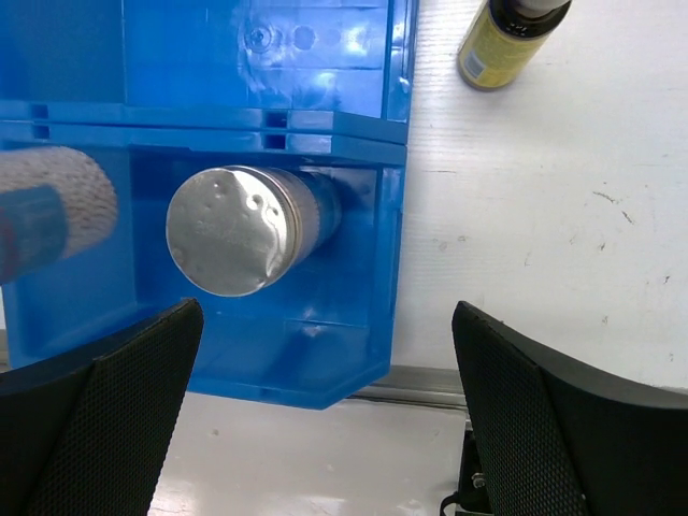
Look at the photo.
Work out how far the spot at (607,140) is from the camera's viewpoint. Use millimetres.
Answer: 291 mm
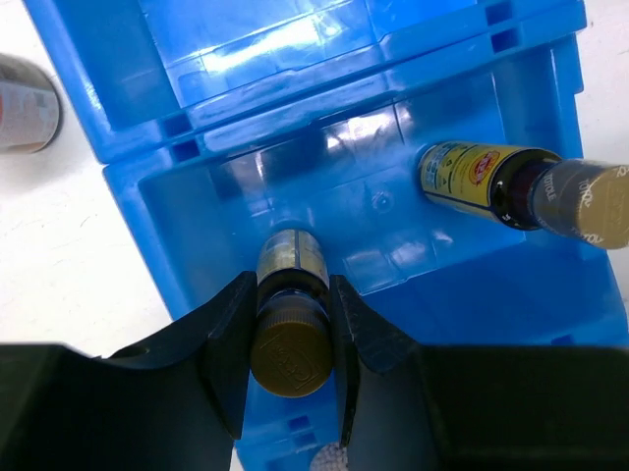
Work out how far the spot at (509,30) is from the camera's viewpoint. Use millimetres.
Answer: 149 mm
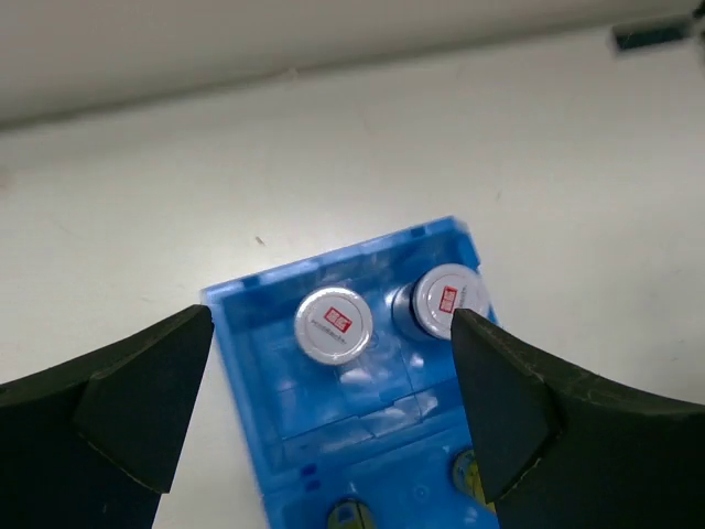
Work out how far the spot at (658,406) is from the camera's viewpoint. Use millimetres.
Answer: 67 mm
